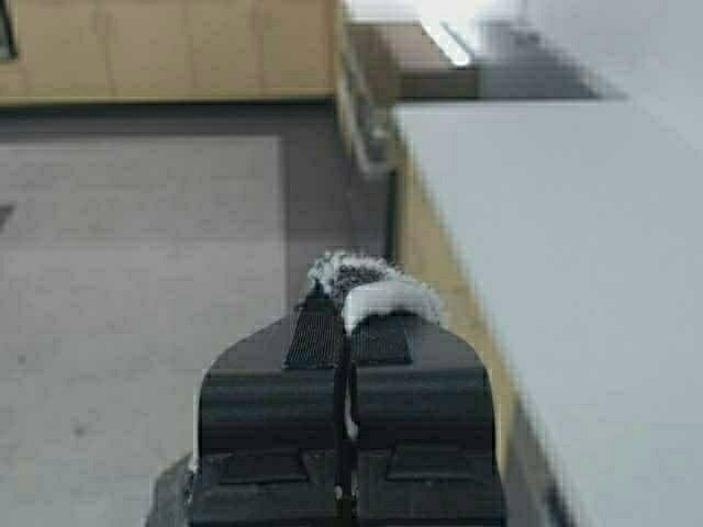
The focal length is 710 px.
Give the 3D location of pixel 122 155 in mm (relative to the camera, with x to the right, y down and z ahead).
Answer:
(-1106, -402, 3001)

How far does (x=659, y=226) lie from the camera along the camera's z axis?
1.111 meters

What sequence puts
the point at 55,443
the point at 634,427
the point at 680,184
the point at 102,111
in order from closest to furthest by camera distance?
the point at 634,427 → the point at 680,184 → the point at 55,443 → the point at 102,111

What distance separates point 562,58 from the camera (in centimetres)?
190.7

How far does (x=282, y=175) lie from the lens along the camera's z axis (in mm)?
2843

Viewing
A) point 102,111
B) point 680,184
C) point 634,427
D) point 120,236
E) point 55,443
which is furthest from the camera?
point 102,111

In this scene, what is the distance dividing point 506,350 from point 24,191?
2458 mm

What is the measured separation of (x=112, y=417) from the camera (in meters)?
1.734

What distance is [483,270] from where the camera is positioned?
1003 millimetres

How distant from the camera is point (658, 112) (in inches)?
57.26

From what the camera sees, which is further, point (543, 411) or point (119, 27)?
point (119, 27)

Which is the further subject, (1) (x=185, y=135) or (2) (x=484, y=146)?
(1) (x=185, y=135)

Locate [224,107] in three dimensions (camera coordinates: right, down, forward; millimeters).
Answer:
(-778, -705, 3484)

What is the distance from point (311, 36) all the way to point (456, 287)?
2413 mm

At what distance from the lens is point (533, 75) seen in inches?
70.41

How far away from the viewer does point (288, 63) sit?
3.268 meters

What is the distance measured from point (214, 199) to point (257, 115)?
0.840 meters

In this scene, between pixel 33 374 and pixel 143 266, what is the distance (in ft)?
1.732

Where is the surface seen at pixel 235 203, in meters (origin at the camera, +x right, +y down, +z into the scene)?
(-0.547, -0.171, 2.640)

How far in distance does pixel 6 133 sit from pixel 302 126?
1.354 meters

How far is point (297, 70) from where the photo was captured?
3.290 m

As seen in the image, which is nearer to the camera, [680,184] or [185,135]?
[680,184]

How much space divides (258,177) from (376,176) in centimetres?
124.2
